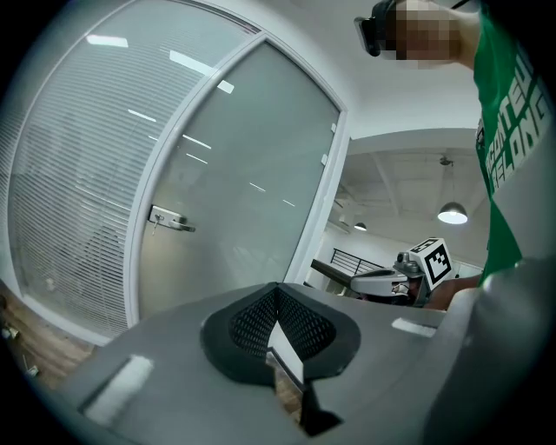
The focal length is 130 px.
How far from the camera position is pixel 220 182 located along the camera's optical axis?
1.889 ft

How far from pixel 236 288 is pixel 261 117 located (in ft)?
3.230

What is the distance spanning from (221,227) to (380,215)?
21.820ft

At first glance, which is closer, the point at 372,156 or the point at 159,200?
the point at 159,200

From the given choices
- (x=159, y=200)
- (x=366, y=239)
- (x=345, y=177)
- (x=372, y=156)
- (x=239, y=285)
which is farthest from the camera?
(x=366, y=239)

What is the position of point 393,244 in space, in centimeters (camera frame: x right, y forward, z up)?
(497.7, 456.1, -107.5)

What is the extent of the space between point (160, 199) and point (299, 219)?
0.781m

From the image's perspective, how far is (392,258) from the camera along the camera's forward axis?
14.537 ft

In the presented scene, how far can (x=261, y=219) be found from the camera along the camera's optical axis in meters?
0.728

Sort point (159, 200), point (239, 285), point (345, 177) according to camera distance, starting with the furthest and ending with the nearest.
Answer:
point (345, 177) > point (239, 285) > point (159, 200)

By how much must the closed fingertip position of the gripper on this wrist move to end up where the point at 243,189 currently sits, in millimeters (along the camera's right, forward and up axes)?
(-182, 532, 210)

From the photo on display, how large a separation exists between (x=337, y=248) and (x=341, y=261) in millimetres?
726

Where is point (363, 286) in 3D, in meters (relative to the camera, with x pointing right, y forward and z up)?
(0.143, 0.183, -0.112)

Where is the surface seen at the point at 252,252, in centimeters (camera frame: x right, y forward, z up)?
(-14.7, 73.2, -18.7)

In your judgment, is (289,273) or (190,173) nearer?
(190,173)

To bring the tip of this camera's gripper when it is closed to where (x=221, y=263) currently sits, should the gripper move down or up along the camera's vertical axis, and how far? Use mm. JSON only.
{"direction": "down", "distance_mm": 179}

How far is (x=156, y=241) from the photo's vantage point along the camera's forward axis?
458mm

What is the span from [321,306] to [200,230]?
63.5 cm

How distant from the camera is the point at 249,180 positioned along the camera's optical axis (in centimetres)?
65.0

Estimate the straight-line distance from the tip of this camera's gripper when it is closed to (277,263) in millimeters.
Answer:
774

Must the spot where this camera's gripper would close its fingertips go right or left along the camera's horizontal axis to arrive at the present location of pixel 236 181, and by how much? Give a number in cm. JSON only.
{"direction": "left", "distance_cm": 21.1}

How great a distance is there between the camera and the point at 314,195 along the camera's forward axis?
91.3cm

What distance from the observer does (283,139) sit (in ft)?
2.305

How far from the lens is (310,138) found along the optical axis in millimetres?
807

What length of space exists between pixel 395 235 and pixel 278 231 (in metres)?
6.091

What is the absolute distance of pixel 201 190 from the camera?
21.10 inches
